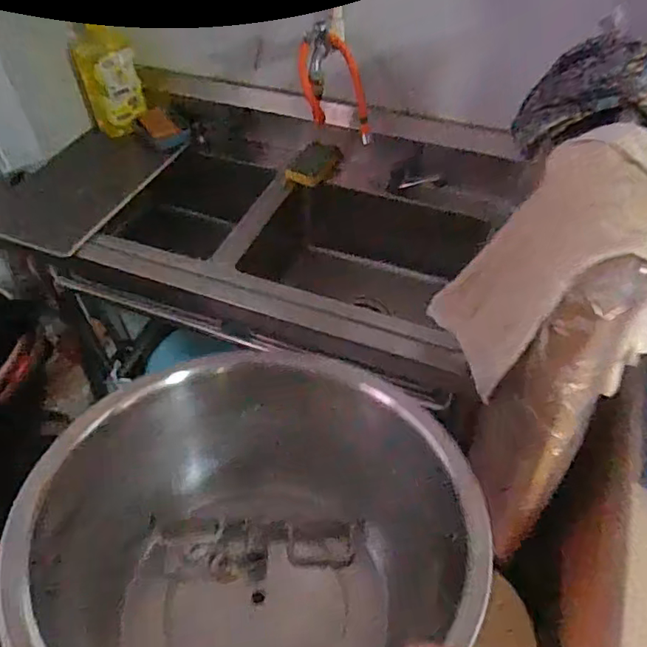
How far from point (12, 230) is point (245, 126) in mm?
613

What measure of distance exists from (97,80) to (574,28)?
956 mm

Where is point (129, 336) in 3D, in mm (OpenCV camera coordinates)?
(-629, 42, 1788)

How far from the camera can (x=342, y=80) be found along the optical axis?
1.140 m

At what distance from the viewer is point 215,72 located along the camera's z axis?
1.224 m

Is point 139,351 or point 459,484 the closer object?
point 459,484

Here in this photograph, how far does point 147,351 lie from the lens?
6.003 ft

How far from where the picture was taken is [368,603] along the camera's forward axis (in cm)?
58.5

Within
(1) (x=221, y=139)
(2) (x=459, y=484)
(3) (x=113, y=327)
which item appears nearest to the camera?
(2) (x=459, y=484)

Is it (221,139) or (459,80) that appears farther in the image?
(221,139)

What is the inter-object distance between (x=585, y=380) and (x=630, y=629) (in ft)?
1.137

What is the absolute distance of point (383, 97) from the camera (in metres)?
1.150

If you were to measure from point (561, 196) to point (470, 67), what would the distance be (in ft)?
2.205

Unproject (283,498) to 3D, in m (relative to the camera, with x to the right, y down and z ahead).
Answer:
(-0.047, 0.203, 0.640)

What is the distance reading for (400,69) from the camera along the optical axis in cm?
112.1

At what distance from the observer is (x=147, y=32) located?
3.851 feet

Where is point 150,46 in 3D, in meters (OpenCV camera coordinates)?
(-0.373, -0.598, 1.187)

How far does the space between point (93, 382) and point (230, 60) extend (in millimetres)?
954

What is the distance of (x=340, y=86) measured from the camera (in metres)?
1.146

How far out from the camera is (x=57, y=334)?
1.565 meters

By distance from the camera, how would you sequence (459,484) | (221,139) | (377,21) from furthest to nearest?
(221,139) → (377,21) → (459,484)

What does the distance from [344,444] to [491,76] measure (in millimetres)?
823

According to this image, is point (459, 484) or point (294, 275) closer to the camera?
point (459, 484)
